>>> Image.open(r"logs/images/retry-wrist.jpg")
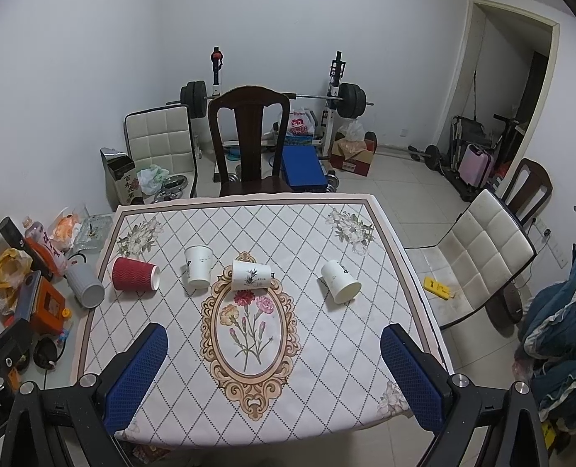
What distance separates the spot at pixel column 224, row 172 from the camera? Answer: I'd say 1366 mm.
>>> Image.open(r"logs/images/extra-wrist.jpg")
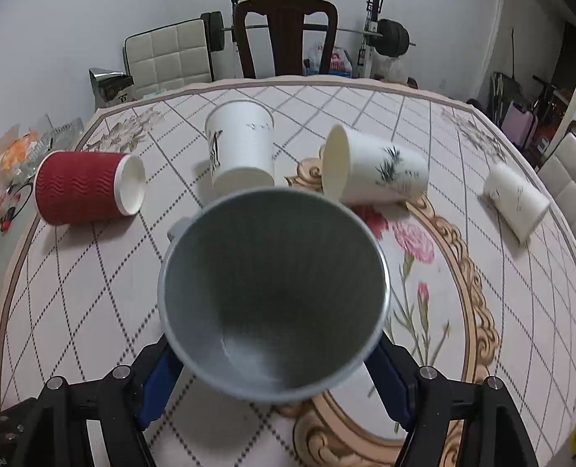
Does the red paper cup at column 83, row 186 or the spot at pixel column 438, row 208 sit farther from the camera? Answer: the spot at pixel column 438, row 208
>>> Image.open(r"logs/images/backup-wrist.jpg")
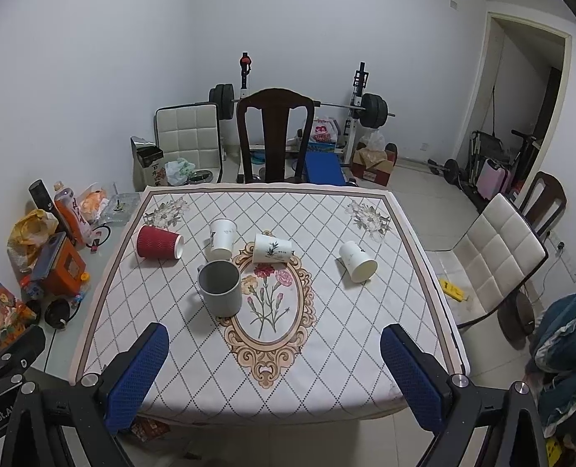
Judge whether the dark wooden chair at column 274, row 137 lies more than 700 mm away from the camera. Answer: yes
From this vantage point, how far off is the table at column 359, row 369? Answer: Approximately 440 mm.
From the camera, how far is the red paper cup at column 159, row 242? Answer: 560 mm from the camera.
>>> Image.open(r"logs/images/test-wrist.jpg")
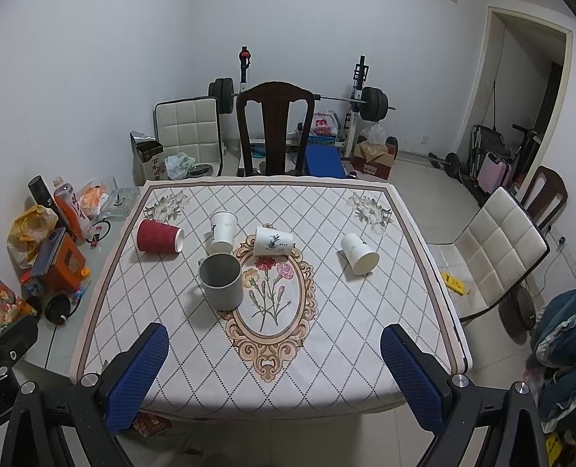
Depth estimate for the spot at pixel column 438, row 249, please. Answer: Roughly 1109 mm from the viewpoint.
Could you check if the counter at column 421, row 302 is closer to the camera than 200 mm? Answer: no
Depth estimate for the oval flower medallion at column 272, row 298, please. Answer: About 535 mm from the camera.
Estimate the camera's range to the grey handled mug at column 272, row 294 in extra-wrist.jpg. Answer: 158 mm.
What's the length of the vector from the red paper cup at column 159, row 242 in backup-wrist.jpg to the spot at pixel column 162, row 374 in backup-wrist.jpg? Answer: Just about 309 mm.
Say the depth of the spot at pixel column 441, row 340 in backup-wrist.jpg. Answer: Close to 487 mm.
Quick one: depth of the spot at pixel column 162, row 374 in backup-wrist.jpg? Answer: The camera is 396 mm from the spot at pixel column 162, row 374 in backup-wrist.jpg.
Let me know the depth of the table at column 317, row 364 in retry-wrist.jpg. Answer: Maybe 475 mm.
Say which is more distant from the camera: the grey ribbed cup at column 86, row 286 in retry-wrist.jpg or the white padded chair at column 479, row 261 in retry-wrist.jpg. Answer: The more distant is the white padded chair.
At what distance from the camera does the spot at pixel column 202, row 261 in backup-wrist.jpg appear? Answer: The camera is 610 mm from the spot at pixel column 202, row 261 in backup-wrist.jpg.
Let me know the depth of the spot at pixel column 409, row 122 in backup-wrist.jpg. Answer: The camera is 2395 mm from the spot at pixel column 409, row 122 in backup-wrist.jpg.
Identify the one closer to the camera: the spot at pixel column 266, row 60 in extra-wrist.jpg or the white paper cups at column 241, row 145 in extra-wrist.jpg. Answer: The white paper cups at column 241, row 145 in extra-wrist.jpg is in front.
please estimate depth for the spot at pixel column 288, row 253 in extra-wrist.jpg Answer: Approximately 128 mm.
